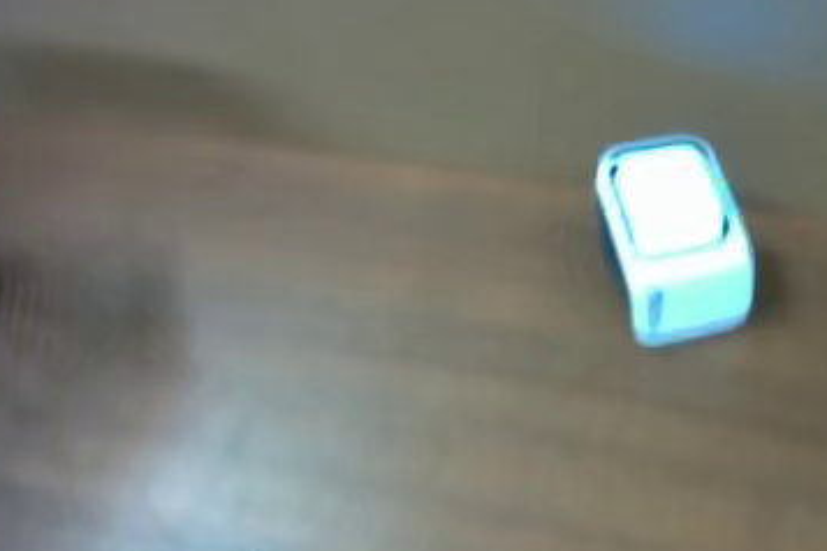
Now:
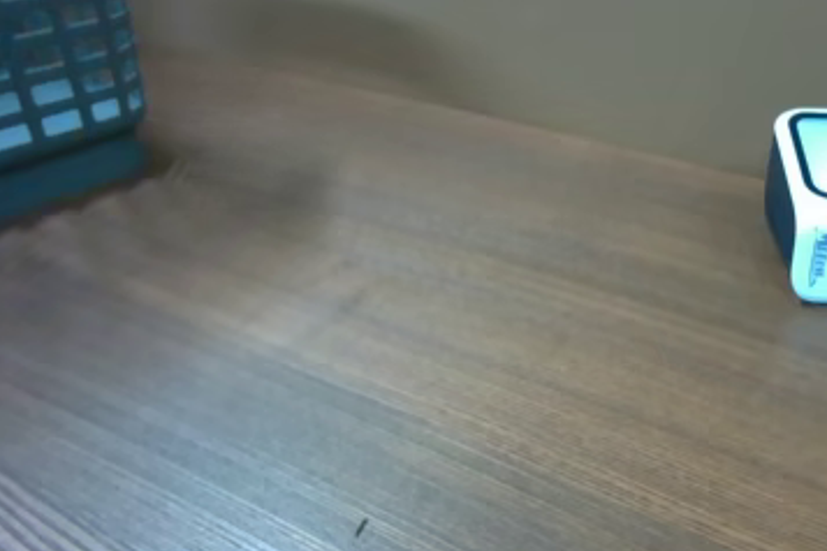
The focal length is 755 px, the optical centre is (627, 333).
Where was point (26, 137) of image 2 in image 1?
out of view
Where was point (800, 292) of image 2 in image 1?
[643, 343]
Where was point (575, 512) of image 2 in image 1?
out of view
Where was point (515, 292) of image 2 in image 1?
[388, 392]
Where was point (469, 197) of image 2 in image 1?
[320, 274]
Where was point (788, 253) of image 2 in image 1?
[629, 303]
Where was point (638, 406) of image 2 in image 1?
[517, 503]
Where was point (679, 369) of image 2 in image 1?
[548, 451]
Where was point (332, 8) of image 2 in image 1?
[117, 56]
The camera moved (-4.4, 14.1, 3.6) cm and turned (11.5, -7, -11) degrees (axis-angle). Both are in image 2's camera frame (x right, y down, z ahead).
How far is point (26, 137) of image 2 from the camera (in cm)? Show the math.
In image 1: out of view, so can't triangulate
Depth ~ 51.0 cm
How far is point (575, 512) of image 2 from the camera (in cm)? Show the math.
In image 1: out of view, so can't triangulate
Depth ~ 32.7 cm
